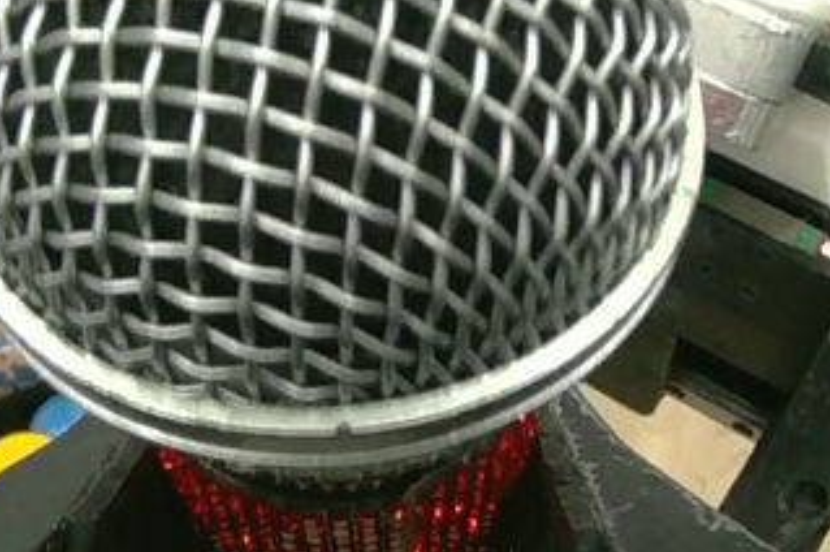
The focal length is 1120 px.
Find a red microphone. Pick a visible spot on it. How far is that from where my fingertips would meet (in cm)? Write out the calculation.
Where the fingertips would meet: at (357, 373), depth ≈ 14.8 cm
Red microphone: at (321, 108), depth ≈ 6.3 cm
Ahead = object depth - fingertip depth = 6.3 - 14.8 = -8.5 cm
Right of the fingertips ≈ 0.3 cm
Down from the fingertips ≈ -2.9 cm
Total distance = sqrt(ahead^2 + right^2 + down^2) = sqrt((-8.5)^2 + 0.3^2 + (-2.9)^2) = 9.0 cm
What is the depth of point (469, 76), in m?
0.065
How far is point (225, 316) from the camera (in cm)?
6.5
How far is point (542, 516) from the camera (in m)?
0.099
